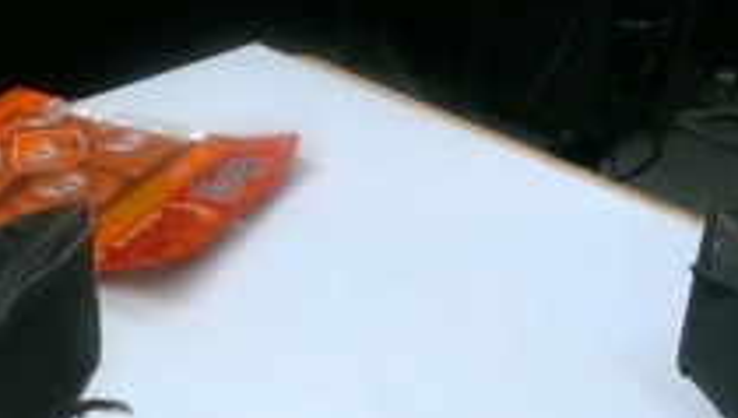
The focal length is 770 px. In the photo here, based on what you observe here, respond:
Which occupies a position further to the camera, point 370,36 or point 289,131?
point 370,36

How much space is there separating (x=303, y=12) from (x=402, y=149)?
3.991 feet

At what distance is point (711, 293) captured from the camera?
0.306 feet

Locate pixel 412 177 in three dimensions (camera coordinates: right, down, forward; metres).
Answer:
(0.031, -0.023, 0.560)

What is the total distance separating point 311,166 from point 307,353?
0.20 m

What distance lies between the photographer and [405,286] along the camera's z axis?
453 mm

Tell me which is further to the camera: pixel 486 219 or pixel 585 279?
pixel 486 219

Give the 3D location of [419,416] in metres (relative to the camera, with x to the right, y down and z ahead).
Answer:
(0.024, 0.099, 0.369)

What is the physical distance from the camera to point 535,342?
1.361 feet

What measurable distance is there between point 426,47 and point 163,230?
4.311 feet

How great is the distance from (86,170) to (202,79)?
208 mm

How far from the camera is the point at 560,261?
0.48 m

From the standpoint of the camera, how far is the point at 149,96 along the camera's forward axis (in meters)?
0.67

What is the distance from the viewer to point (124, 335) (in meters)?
0.41

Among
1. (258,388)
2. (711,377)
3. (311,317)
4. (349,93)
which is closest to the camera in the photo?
(711,377)

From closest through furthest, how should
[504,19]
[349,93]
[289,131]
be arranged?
[289,131], [349,93], [504,19]

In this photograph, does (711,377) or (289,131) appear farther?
(289,131)

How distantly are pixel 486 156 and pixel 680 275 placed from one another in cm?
17.4

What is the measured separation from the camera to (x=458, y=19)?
161.0 centimetres

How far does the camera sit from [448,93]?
171.9cm

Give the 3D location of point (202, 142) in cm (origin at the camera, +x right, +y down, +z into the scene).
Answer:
(-12.8, -5.1, 57.6)

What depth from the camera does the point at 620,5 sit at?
1703 millimetres

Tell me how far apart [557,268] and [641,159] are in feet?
4.96
